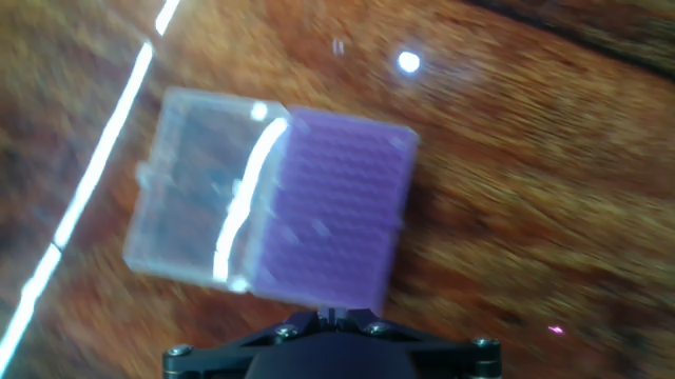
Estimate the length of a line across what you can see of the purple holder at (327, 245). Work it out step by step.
Physical size ~ 8.2 cm
Opposite edges: (273, 199), (401, 225)
Size in the image = sqrt((401 - 273)**2 + (225 - 199)**2) = 131 px
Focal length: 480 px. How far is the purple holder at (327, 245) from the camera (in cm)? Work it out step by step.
Distance from the camera = focal length * physical size / size in the image = 480 * 8.2 / 131 = 30.0 cm
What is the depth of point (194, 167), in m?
0.34
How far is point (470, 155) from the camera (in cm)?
34.7
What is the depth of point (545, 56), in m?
0.35
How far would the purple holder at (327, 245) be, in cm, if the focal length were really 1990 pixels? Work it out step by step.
Distance from the camera = focal length * physical size / size in the image = 1990 * 8.2 / 131 = 124.6 cm
